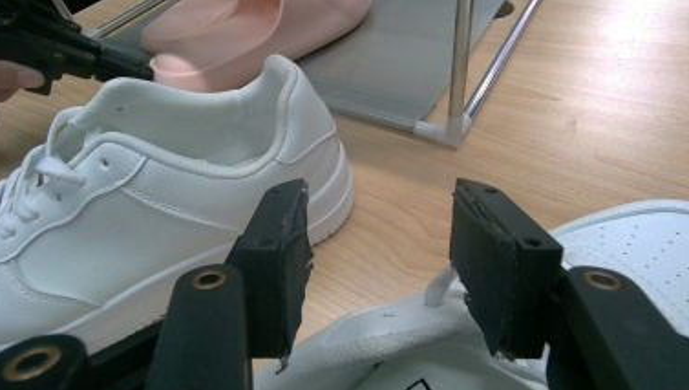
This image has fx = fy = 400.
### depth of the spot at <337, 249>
24.4 cm

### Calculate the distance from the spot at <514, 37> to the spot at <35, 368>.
39.5 cm

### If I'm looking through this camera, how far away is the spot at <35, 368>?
5.4 cm

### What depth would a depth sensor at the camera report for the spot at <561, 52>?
34.3 cm

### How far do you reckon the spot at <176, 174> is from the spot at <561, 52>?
33.4 cm

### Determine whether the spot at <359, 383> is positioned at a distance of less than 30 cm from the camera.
yes

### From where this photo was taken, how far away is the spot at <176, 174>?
18.3 cm

